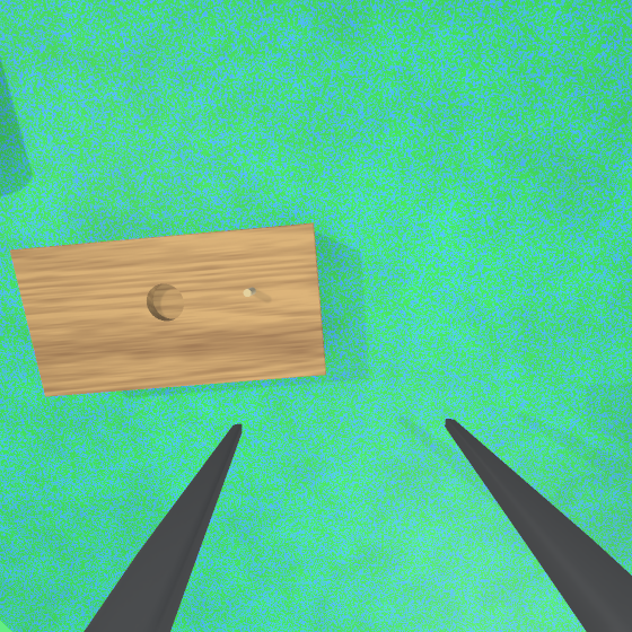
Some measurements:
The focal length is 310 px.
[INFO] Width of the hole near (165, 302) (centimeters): 2 cm
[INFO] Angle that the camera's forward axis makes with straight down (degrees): 10°
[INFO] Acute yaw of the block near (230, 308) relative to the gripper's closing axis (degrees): 4°
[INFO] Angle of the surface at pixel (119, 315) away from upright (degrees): 90°
